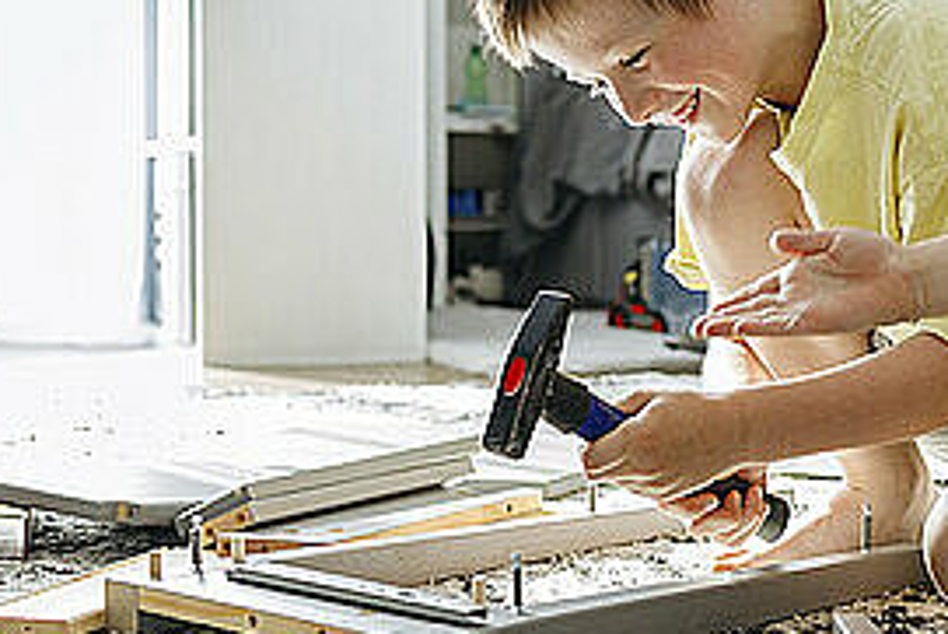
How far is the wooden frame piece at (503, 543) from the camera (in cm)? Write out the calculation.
Edge pixels: (318, 572), (678, 520)
True size ≈ 23.4 cm
Size in pixels = √((678 - 318)² + (572 - 520)²) = 364 px
Focal length ≈ 1940 px
Distance = focal length · true size / size in pixels = 1940 · 23.4 / 364 = 124.7 cm
